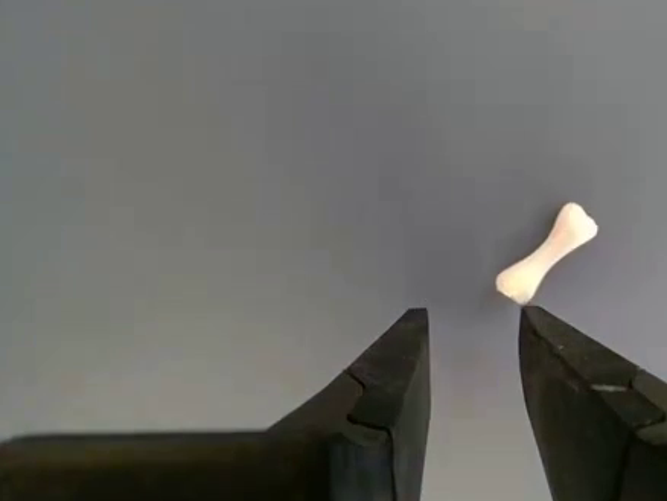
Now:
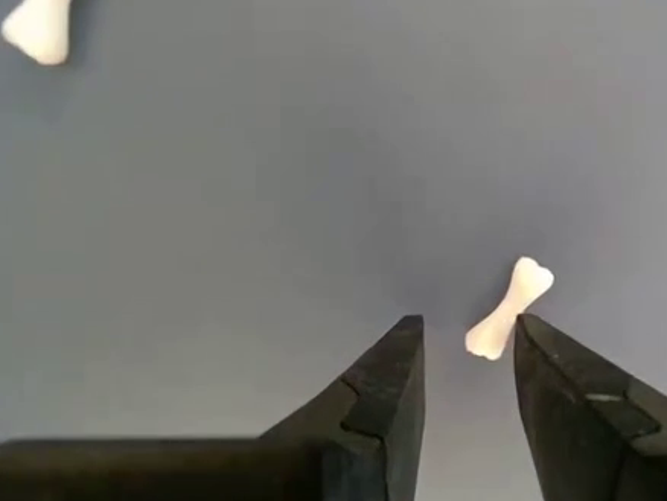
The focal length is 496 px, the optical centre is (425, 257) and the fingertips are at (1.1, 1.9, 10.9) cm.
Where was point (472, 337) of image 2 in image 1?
[503, 278]
